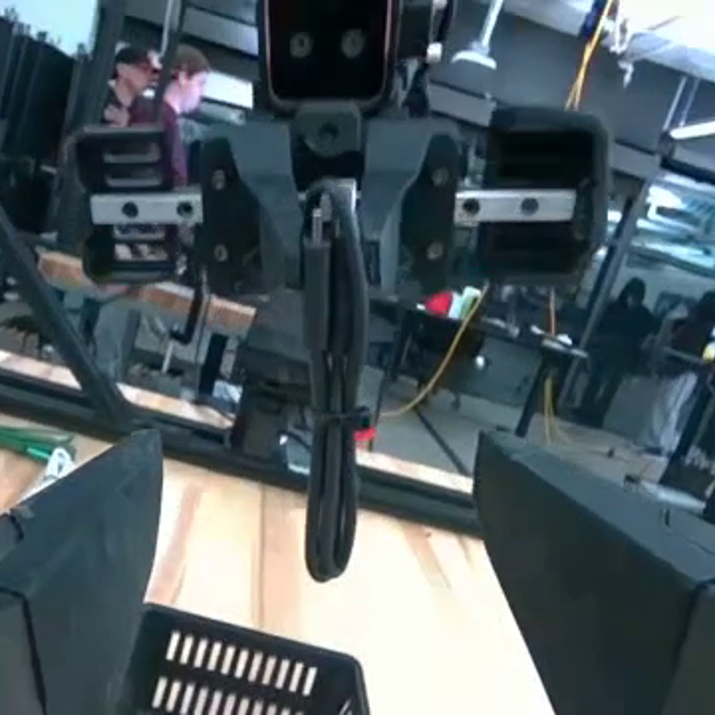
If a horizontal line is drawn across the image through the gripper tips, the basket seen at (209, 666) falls below it.
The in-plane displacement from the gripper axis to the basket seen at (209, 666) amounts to 4.0 cm left and 19.6 cm down.
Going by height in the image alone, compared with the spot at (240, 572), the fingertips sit higher.
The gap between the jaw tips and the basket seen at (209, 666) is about 24.5 cm.
